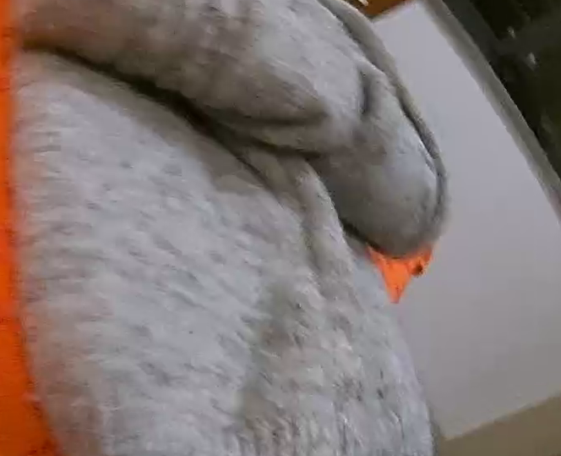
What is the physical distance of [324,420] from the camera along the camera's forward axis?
0.20 metres

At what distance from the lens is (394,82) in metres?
0.40

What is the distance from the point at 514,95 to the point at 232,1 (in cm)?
192.0

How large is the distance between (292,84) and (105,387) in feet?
0.51

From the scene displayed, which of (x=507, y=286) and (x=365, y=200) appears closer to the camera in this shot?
(x=365, y=200)

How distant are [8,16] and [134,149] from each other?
0.10 m

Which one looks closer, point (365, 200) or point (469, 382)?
point (365, 200)

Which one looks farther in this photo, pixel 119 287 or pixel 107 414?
pixel 119 287

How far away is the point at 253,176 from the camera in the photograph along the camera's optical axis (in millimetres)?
277

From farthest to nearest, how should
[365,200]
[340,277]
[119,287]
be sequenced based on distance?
[365,200], [340,277], [119,287]

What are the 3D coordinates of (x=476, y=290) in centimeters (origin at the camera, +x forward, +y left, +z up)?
(210.4, -67.5, -18.8)

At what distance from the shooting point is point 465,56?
193.7cm

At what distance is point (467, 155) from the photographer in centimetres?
200.5

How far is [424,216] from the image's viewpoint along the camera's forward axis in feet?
1.19

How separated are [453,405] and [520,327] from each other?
0.40m

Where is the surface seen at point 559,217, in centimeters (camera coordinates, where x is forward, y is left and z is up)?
(196.1, -92.5, 7.9)

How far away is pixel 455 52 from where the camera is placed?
194.0cm

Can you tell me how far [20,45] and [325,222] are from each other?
0.14m

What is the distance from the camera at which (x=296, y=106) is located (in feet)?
0.85

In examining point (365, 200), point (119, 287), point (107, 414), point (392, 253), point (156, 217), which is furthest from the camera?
point (392, 253)

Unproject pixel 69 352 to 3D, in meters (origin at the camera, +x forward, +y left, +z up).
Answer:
(0.150, 0.053, -0.030)

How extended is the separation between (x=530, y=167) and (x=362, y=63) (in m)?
1.82

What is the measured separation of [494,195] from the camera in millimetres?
2008
